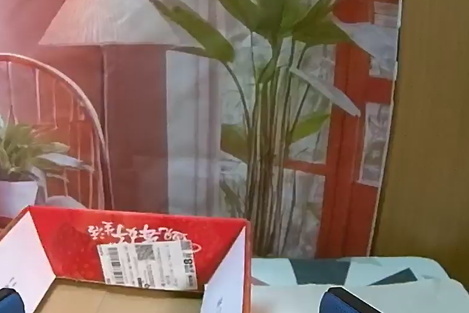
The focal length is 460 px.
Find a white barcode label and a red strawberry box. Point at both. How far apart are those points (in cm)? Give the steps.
White barcode label: pixel (150, 265), depth ~ 61.1 cm
Red strawberry box: pixel (69, 263), depth ~ 63.4 cm
Difference across the image ~ 11.8 cm
Depth difference = 63.4 - 61.1 = 2.3 cm
Straight-line distance = sqrt(difference across the image**2 + depth difference**2) = sqrt(11.8**2 + 2.3**2) = 12.0 cm
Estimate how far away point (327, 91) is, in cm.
72.0
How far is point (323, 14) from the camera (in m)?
0.67
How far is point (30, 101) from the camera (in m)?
0.80
